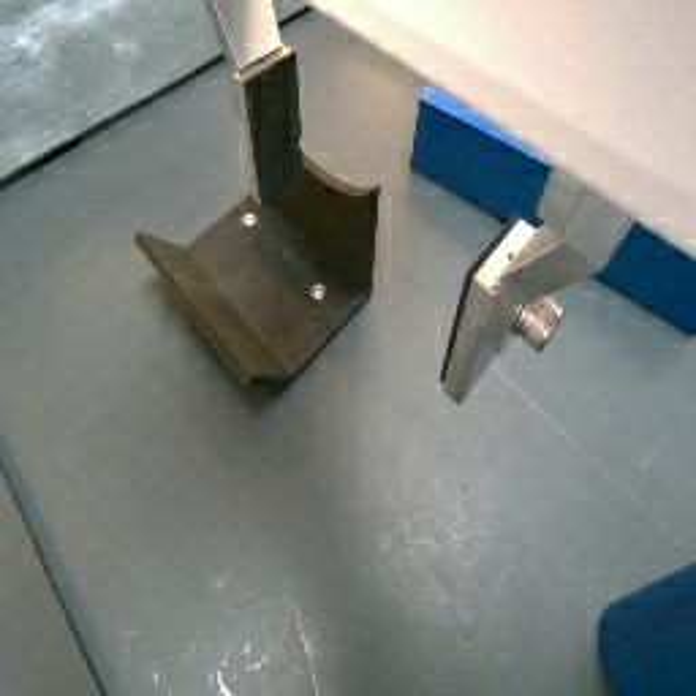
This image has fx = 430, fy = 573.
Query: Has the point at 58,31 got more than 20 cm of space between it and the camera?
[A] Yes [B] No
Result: A
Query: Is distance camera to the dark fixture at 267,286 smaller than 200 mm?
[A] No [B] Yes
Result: A
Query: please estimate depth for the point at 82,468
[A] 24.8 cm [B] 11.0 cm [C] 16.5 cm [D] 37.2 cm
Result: A
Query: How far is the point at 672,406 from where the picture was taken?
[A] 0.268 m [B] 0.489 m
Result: A
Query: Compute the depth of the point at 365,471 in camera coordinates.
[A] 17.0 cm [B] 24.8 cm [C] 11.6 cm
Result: B
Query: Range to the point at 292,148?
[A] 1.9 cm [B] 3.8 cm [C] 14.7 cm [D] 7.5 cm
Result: C
